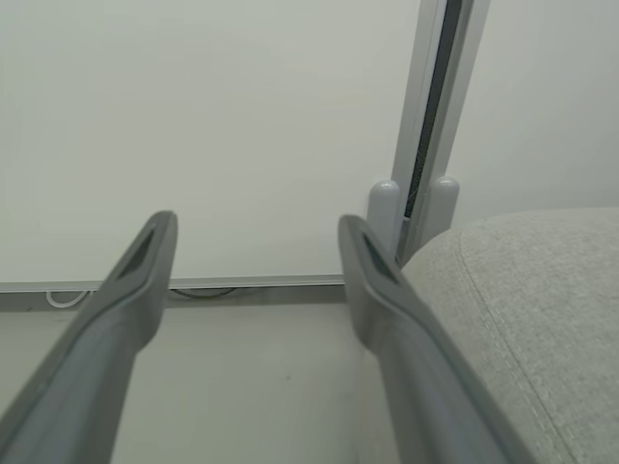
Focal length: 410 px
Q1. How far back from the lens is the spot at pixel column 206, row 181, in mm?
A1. Around 521 mm.

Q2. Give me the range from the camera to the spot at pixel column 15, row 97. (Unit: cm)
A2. The camera is 42.5 cm from the spot at pixel column 15, row 97.

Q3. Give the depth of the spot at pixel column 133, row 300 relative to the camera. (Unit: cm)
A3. It's about 7.7 cm away.

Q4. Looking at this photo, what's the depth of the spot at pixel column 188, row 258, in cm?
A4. It's roughly 58.9 cm from the lens.

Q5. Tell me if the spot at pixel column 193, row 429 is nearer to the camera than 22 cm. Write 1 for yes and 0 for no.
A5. 0

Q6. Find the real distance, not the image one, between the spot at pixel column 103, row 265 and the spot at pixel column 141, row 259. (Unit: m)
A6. Straight line: 0.560 m.

